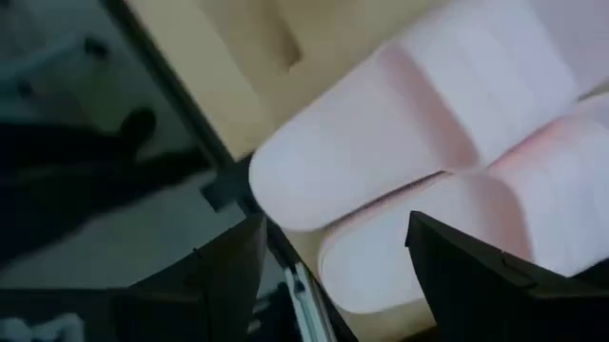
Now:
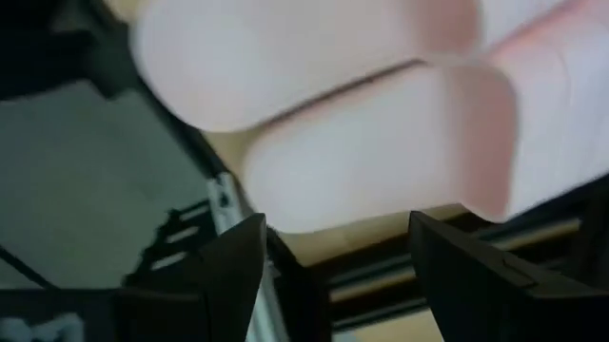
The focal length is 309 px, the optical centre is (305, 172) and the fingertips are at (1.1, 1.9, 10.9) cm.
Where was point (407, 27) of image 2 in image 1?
[433, 150]
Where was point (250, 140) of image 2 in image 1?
[322, 236]
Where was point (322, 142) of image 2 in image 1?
[378, 234]
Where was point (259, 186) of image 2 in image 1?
[331, 273]
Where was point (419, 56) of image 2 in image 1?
[444, 168]
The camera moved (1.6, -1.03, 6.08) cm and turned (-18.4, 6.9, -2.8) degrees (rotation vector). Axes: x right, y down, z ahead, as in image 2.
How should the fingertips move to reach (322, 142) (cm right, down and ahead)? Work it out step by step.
Match in image 1: (378, 234)
Lens distortion: small
Corrected for the turn = (378, 234) rotated by (18.4, -6.9, 2.8) degrees = (338, 136)
Parallax in x = 338 - 322 = 16 px
Pixels from centre = 338 - 305 = 33 px
Depth = (focal length × move right - pixels from centre × move ahead) / parallax = (309 × 1.6 - 33 × 6.08) / 16 = (494.4 - 200.64) / 16 = 293.76 / 16 = 18.4 cm
Right of the camera = (x - centre x) × depth / focal length = (322 - 305) × 18.4 / 309 = 1.0 cm
Down from the camera = (y - centre y) × depth / focal length = (142 - 172) × 18.4 / 309 = -1.8 cm
From the fingertips = (right, down, depth) - fingertips = (1.0, -1.8, 18.4) - (1.1, 1.9, 10.9) = (-0.1, -3.7, 7.5) cm
Between the fingers? no
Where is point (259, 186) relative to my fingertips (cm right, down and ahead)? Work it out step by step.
Match in image 1: (331, 273)
Lens distortion: small
Corrected for the turn = (331, 273) rotated by (18.4, -6.9, 2.8) degrees = (291, 170)
Parallax in x = 291 - 259 = 32 px
Pixels from centre = 291 - 305 = -14 px
Depth = (focal length × move right - pixels from centre × move ahead) / parallax = (309 × 1.6 - (-14) × 6.08) / 32 = (494.4 - (-85.12)) / 32 = 579.52 / 32 = 18.1 cm
Right of the camera = (x - centre x) × depth / focal length = (259 - 305) × 18.1 / 309 = -2.7 cm
Down from the camera = (y - centre y) × depth / focal length = (186 - 172) × 18.1 / 309 = 0.8 cm
From the fingertips = (right, down, depth) - fingertips = (-2.7, 0.8, 18.1) - (1.1, 1.9, 10.9) = (-3.8, -1.1, 7.2) cm
Between the fingers? no
